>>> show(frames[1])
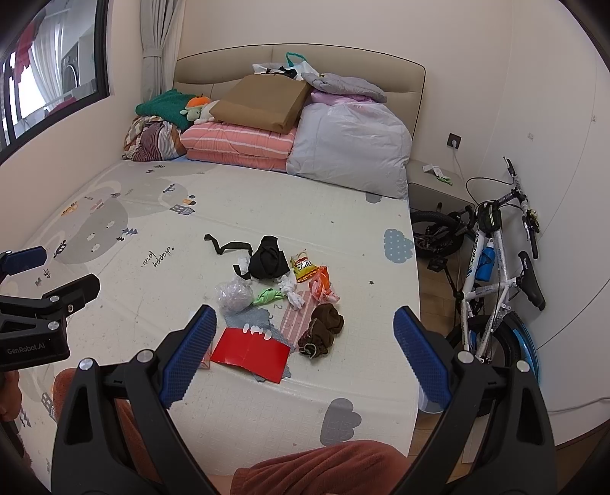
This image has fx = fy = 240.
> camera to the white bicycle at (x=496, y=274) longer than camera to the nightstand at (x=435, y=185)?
Nope
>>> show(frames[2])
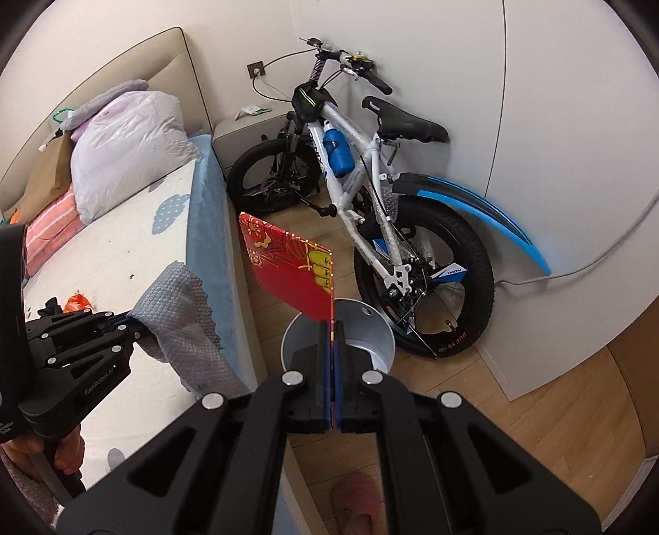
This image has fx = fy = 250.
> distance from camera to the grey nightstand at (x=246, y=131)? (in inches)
37.0
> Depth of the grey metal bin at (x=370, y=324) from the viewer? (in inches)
22.8
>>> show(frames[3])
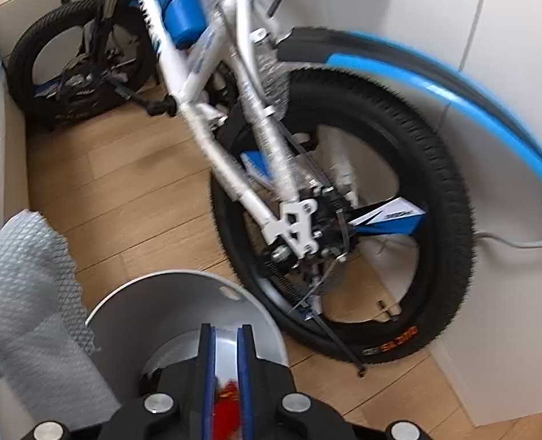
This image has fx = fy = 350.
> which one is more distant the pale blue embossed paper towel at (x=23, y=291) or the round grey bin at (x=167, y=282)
round grey bin
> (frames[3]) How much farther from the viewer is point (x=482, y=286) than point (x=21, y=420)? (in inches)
6.6
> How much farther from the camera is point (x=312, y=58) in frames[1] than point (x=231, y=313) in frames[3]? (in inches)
22.8
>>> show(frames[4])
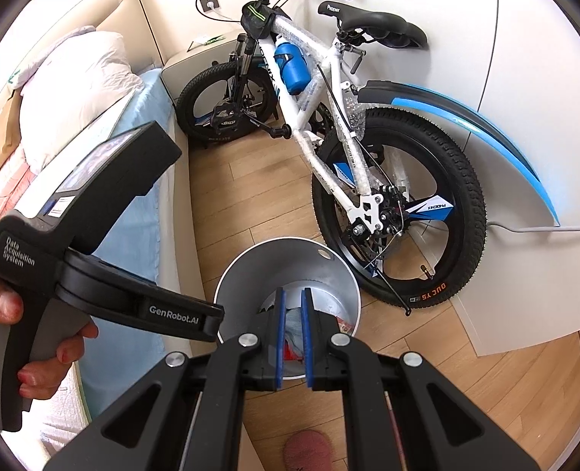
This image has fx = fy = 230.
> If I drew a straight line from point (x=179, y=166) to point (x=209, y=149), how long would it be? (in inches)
15.8
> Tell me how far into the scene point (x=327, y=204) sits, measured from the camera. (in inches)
23.2
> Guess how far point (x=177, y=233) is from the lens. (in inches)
19.3
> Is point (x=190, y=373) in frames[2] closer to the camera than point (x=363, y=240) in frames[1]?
Yep
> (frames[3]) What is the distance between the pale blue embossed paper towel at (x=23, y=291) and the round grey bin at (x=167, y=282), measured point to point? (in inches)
10.1
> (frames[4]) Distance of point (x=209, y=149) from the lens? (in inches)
40.5
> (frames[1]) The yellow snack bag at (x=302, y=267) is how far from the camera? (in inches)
23.6
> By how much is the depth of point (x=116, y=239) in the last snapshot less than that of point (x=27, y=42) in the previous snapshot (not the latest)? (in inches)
13.6
